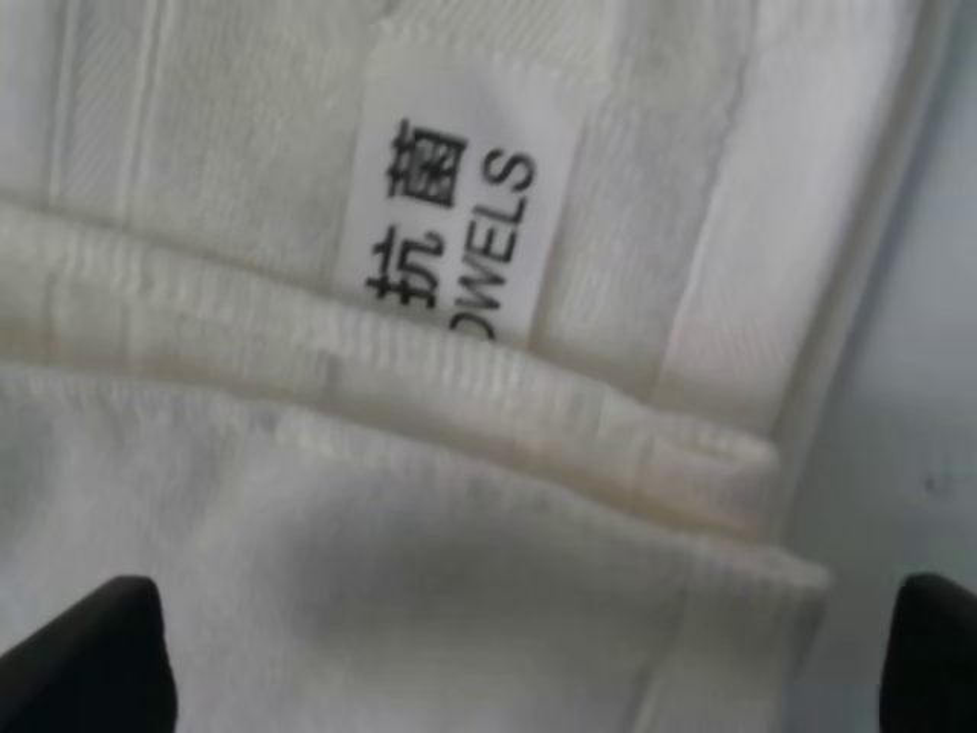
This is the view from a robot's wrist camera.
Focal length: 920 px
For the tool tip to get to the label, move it 0.8 centimeters left, 4.6 centimeters up and 2.8 centimeters forward.
